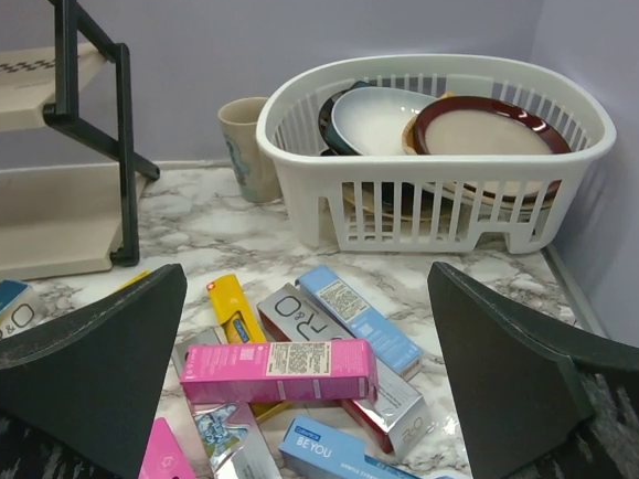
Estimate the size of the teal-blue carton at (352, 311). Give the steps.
Actual size ≈ 16.3 cm
Opposite edges: (308, 272), (419, 370)
Size in the image = √((419 - 308)² + (370 - 272)²) = 148 px
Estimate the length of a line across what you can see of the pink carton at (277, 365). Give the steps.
Actual size ≈ 4.7 cm
Opposite edges: (277, 344), (279, 400)
Size in the image = √((279 - 277)² + (400 - 344)²) = 56 px
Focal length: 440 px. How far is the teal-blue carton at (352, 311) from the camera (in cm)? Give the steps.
Distance from the camera = focal length · actual size / size in the image = 440 · 16.3 / 148 = 48.5 cm
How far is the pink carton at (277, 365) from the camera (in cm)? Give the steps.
Distance from the camera = focal length · actual size / size in the image = 440 · 4.7 / 56 = 36.9 cm
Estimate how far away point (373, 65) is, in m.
0.69
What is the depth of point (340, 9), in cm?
65.8
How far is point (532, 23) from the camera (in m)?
0.66
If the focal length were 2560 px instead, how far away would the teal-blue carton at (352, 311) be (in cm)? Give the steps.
Distance from the camera = focal length · actual size / size in the image = 2560 · 16.3 / 148 = 281.9 cm
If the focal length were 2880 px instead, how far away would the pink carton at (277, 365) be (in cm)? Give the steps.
Distance from the camera = focal length · actual size / size in the image = 2880 · 4.7 / 56 = 241.7 cm
